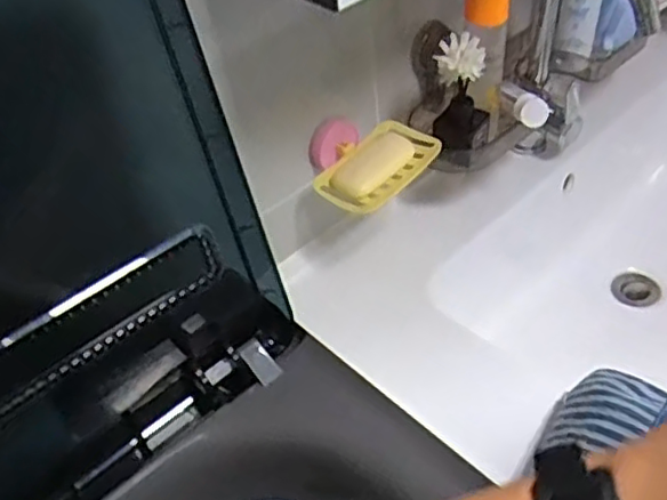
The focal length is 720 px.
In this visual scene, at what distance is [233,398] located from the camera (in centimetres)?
51.7

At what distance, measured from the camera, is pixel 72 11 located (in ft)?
1.397

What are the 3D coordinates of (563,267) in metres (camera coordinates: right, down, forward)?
(0.277, 0.021, 0.858)

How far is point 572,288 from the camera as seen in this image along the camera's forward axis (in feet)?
2.802

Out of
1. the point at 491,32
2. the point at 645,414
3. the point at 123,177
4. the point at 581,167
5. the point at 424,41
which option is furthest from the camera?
the point at 581,167

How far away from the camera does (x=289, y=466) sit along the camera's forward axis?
518 mm

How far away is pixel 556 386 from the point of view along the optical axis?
792 millimetres

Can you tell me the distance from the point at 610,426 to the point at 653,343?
0.368m

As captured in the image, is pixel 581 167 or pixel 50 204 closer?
pixel 50 204

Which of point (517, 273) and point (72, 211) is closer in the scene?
point (72, 211)

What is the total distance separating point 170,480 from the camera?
1.669 ft

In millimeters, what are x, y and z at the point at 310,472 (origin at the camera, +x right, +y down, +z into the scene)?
(-17, 159, 518)

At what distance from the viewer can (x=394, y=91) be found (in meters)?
0.760

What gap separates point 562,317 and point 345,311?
0.878ft

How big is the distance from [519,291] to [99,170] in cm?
51.5

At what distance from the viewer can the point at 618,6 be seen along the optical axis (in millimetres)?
816

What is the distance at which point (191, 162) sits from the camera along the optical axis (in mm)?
474

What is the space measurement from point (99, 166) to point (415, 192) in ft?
1.366

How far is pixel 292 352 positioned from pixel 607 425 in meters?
0.242

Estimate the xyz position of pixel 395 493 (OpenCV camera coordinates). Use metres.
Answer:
(0.042, 0.163, 0.483)

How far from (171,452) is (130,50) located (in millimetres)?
264

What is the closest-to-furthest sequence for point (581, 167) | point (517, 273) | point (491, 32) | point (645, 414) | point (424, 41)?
point (645, 414) → point (491, 32) → point (424, 41) → point (517, 273) → point (581, 167)

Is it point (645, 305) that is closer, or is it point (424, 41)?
point (424, 41)
